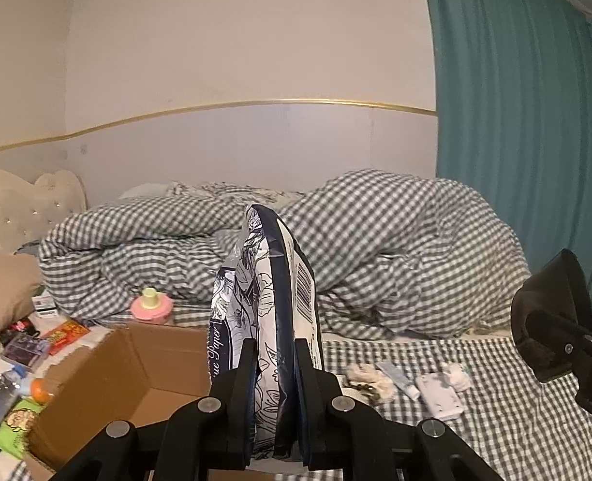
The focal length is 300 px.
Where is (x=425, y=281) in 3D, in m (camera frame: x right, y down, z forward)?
(0.261, 0.077, 0.557)

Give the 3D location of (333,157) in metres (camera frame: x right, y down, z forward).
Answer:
(0.182, -0.396, 1.374)

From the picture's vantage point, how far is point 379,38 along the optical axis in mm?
1162

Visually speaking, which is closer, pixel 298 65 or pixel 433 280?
pixel 433 280

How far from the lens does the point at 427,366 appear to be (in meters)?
0.516

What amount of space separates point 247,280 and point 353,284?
0.505 metres

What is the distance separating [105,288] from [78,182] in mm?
1269

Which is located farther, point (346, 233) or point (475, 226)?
point (475, 226)

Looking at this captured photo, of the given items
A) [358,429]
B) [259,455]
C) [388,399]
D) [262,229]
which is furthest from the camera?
[388,399]

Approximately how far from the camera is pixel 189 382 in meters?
0.431

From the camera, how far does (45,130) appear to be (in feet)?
3.879

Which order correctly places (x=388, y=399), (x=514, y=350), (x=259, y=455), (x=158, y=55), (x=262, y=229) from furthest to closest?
1. (x=158, y=55)
2. (x=514, y=350)
3. (x=388, y=399)
4. (x=262, y=229)
5. (x=259, y=455)

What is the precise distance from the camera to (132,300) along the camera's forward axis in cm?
61.3

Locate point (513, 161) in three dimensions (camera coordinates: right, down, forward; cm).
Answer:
(124.5, -48.6, 132.6)

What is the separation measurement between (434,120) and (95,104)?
1834 millimetres

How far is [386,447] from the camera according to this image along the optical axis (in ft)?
0.183

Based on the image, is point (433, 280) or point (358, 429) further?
point (433, 280)

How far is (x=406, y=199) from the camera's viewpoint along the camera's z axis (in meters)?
0.593

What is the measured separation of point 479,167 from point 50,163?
238.2 cm

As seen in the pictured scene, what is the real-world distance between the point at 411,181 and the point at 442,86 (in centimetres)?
99.7

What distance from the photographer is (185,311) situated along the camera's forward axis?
61.1 centimetres

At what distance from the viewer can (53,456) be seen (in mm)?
196

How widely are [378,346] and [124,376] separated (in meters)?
0.496
